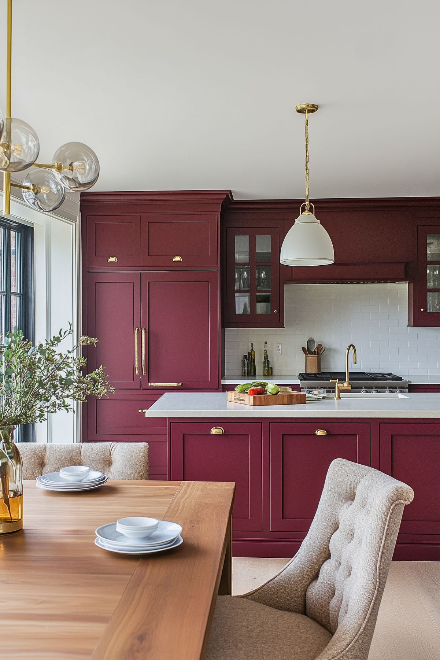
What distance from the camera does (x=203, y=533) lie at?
4.90 ft

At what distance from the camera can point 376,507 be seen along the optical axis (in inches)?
52.2

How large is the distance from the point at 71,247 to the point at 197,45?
8.97 ft

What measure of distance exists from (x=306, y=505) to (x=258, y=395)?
678 mm

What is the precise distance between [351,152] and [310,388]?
2.05 metres

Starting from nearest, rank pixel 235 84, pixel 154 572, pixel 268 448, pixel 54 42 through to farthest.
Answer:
pixel 154 572 → pixel 54 42 → pixel 235 84 → pixel 268 448

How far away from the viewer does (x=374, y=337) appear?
545cm

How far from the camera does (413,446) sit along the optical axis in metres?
3.10

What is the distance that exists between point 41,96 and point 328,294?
344 centimetres

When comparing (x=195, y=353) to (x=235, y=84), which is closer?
(x=235, y=84)

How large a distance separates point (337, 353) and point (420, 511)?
250 cm

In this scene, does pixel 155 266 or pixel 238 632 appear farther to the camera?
pixel 155 266

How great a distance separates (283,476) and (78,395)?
6.33 ft

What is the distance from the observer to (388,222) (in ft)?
16.6

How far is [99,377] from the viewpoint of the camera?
1.56 meters

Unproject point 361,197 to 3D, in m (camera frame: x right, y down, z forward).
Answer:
(1.28, -1.20, 5.00)

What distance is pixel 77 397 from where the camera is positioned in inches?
57.7

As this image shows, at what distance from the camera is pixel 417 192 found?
4.87 m

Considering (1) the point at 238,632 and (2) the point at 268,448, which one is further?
(2) the point at 268,448

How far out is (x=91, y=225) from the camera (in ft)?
16.0

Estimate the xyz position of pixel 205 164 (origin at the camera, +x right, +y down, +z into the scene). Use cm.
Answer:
(-10, -119, 399)

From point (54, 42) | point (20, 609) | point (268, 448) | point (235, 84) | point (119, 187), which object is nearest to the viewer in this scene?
point (20, 609)

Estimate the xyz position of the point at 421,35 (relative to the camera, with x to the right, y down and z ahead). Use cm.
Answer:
(81, -118, 222)
